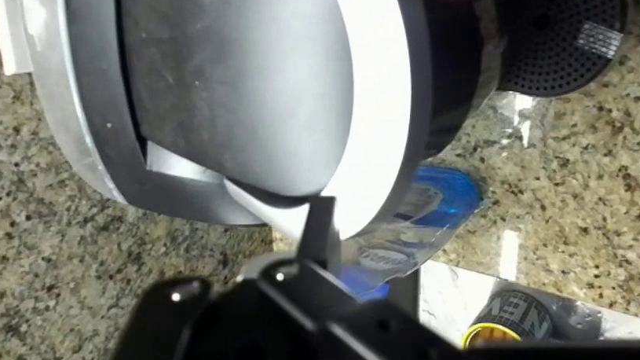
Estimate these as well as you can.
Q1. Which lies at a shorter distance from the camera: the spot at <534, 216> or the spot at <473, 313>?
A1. spot at <534, 216>

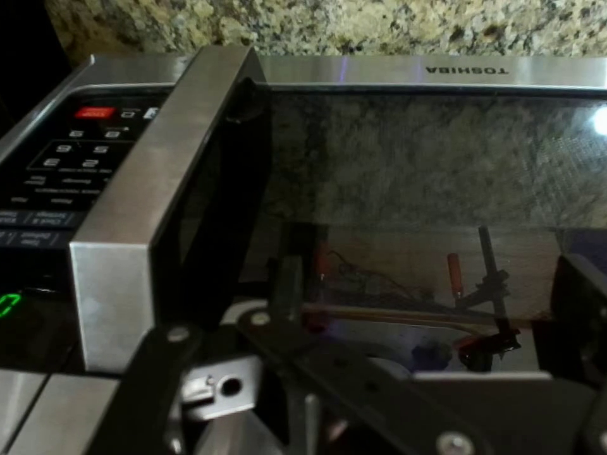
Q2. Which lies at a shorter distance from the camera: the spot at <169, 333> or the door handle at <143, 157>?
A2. spot at <169, 333>

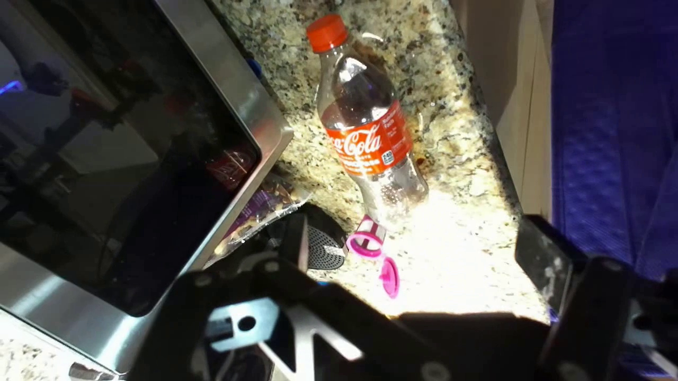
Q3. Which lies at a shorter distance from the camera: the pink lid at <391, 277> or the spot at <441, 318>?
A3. spot at <441, 318>

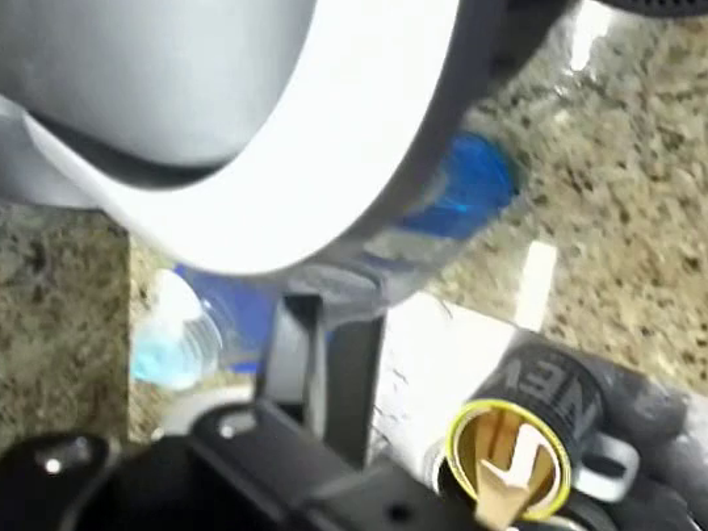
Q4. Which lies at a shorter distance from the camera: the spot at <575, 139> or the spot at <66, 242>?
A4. spot at <575, 139>

